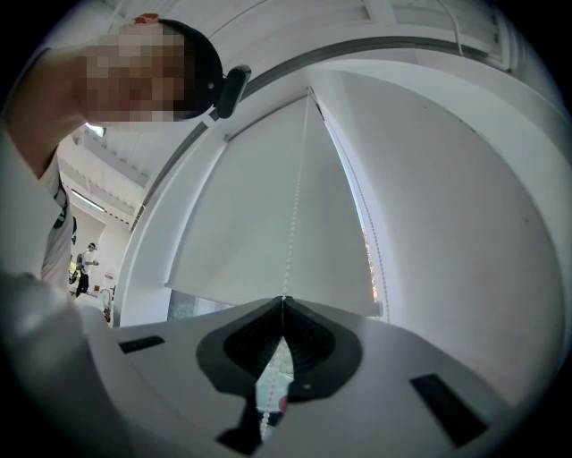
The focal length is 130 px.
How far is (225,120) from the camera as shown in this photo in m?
0.885

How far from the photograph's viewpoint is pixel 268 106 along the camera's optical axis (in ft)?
2.618

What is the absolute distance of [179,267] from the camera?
0.458 m

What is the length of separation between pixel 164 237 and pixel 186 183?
324 millimetres

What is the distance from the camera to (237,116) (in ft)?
2.833

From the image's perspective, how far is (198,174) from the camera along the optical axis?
712 millimetres

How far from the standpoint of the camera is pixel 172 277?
1.514 ft

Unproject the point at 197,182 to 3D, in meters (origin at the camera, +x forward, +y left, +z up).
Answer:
(0.696, 0.526, 0.285)

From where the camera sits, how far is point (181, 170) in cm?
61.4

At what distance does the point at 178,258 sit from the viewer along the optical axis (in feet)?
1.609

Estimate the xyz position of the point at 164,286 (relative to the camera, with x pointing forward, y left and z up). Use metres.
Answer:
(0.443, 0.527, -0.243)

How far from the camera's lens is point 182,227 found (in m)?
0.581

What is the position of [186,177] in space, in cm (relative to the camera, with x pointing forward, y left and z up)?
(63.7, 56.3, 30.2)
